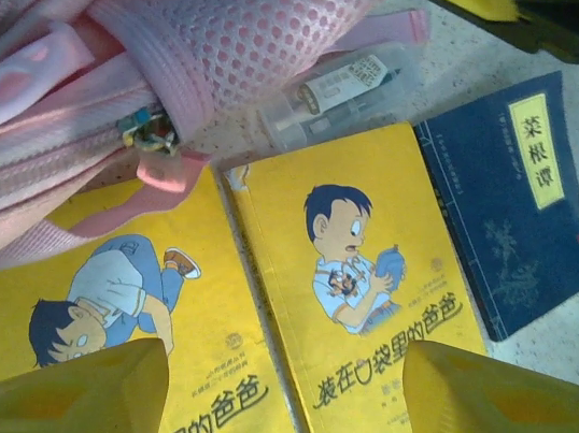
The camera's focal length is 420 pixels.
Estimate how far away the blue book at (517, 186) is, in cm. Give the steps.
True span ~ 18.5 cm
Edges: (485, 96), (559, 304)
Span in the image = sqrt((559 - 485)**2 + (304 - 96)**2) = 221 px
Distance = focal length * true span / span in the image = 420 * 18.5 / 221 = 35.2 cm
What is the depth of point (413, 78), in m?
0.332
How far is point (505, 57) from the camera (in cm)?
37.3
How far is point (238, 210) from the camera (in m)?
0.257
